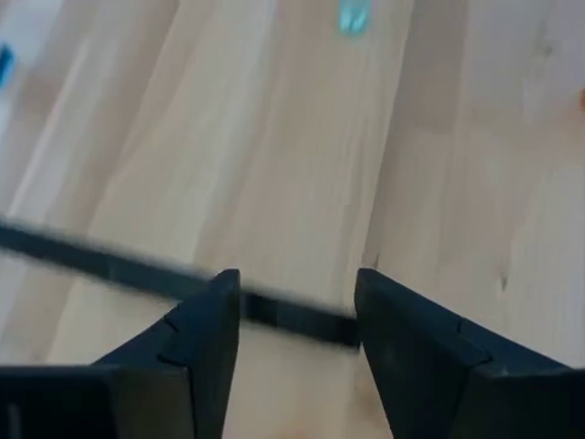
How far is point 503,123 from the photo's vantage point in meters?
0.327

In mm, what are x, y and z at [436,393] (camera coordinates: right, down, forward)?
(24, 29, 67)

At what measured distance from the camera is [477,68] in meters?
0.345

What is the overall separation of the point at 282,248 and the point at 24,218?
0.252 meters

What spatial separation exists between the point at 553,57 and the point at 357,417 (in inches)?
12.81

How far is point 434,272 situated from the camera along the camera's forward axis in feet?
0.969

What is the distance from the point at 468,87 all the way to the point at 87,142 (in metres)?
0.345

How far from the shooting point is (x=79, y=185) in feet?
1.139

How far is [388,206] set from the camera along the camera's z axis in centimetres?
31.4

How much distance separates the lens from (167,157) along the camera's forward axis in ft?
0.967

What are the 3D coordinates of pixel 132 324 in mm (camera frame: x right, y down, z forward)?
(-128, 84, 302)

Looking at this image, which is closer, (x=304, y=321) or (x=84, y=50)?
(x=304, y=321)

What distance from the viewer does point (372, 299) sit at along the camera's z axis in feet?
0.303

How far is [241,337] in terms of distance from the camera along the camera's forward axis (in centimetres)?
29.2

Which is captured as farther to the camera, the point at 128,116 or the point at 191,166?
the point at 128,116

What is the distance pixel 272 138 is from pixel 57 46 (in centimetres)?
29.2

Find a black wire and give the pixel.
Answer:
[99,265]

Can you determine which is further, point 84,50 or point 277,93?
point 84,50
